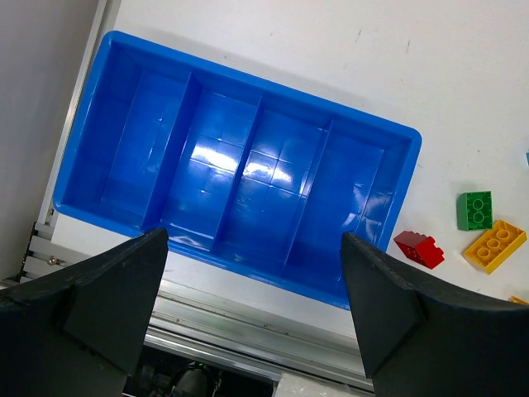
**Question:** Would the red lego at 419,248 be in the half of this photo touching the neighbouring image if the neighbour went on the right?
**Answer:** yes

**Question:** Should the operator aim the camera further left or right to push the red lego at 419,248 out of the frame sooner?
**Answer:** left

